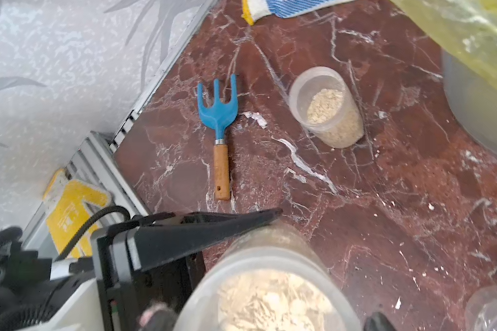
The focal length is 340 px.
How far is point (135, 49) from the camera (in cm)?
67.0
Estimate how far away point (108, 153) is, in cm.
66.6
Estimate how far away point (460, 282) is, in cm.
37.6
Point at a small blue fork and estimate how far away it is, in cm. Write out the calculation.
Position in the image: (217, 115)
Endpoints: (215, 79), (225, 200)
Apparent size = √((225 − 215)² + (200 − 79)²) = 121 px
Physical size ≈ 18.4 cm
Distance from the camera = focal length × physical size / apparent size = 340 × 18.4 / 121 = 51.7 cm
